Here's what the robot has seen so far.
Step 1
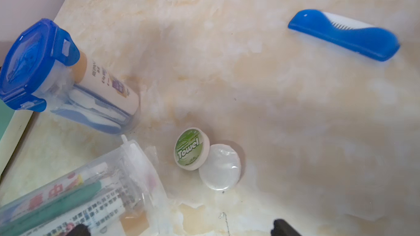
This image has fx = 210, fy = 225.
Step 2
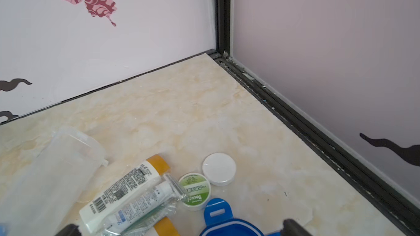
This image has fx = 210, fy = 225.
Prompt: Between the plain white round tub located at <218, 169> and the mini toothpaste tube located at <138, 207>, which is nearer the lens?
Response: The mini toothpaste tube

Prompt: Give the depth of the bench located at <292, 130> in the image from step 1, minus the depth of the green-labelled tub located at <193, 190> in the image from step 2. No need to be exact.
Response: -6 centimeters

